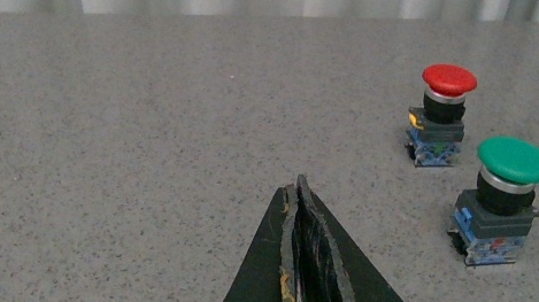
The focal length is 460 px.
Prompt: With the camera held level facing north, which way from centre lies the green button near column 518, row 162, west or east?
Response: East

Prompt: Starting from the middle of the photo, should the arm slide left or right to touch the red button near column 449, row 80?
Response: Right

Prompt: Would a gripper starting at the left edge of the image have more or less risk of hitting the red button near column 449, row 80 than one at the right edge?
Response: Less

